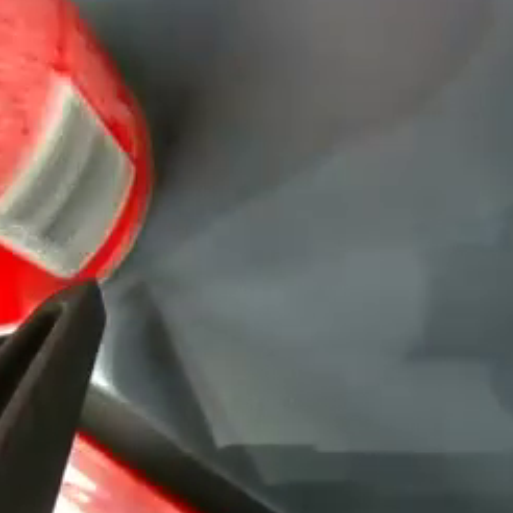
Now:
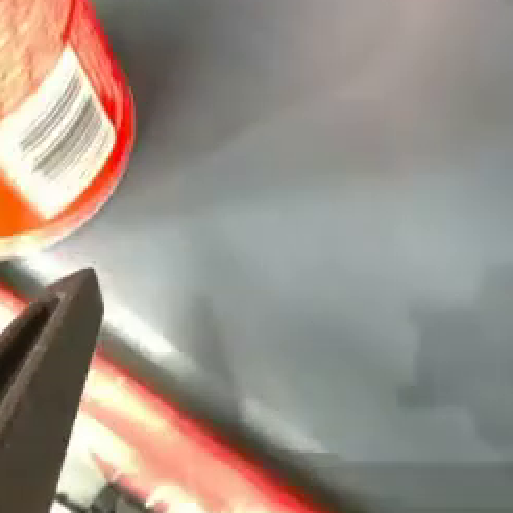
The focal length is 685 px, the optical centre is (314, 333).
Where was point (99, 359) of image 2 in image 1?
hidden
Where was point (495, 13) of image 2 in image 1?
out of view
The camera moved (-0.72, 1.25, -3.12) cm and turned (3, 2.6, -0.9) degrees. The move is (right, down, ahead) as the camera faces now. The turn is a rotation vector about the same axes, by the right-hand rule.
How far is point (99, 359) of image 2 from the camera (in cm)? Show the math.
In image 1: hidden, so can't triangulate
Depth by eye ≈ 15.6 cm
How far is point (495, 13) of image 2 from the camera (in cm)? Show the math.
In image 1: out of view, so can't triangulate
Depth by eye ≈ 19.1 cm
